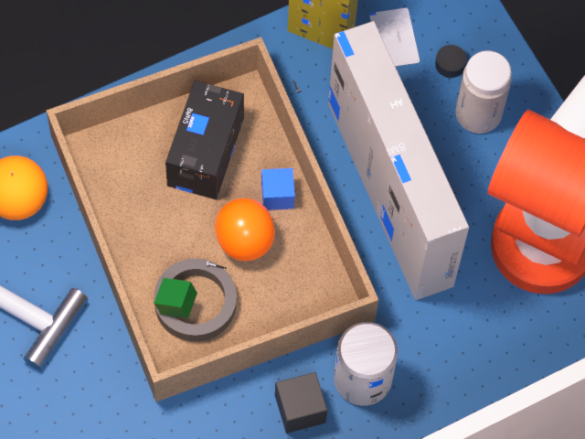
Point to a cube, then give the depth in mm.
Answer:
(301, 402), 2585 mm

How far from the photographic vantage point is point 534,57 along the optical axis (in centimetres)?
284.7

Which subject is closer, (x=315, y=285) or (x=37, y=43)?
(x=315, y=285)

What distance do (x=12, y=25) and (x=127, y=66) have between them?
0.216 meters

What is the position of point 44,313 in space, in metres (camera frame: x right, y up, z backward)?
(-0.315, -0.119, -2.655)

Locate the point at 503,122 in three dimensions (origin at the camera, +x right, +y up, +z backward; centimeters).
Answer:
(28.3, 13.1, -280.6)

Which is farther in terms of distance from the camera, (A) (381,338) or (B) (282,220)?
(B) (282,220)

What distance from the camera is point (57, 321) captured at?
104.23 inches

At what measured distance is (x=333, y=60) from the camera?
8.824 ft

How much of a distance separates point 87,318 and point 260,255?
0.773ft

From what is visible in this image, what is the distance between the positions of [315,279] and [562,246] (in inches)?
12.94

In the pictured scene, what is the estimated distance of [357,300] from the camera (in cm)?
269.5

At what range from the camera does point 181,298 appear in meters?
2.621

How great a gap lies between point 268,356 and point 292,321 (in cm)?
6.3

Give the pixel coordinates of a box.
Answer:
[396,161]

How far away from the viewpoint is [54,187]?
2.751m

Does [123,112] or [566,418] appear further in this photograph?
[123,112]

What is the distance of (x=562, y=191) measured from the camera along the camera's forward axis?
224.0 centimetres

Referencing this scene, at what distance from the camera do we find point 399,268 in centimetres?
271.7
